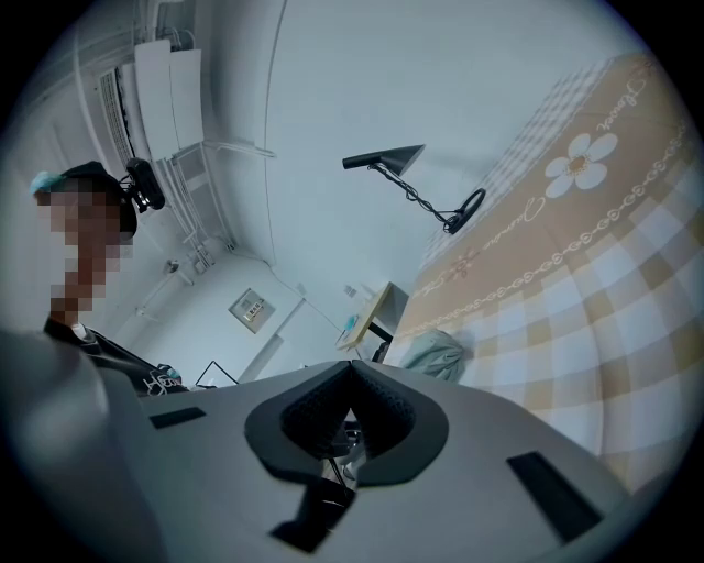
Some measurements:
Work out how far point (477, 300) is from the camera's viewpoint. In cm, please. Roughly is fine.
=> Point (477, 300) sits about 26 centimetres away.
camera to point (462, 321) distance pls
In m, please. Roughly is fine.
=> That's 0.27 metres.
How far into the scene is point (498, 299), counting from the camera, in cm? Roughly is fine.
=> Roughly 21 centimetres.
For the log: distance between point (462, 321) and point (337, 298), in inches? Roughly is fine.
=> approx 74 inches
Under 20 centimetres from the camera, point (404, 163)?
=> No
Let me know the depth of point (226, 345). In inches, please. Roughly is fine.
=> 73 inches.
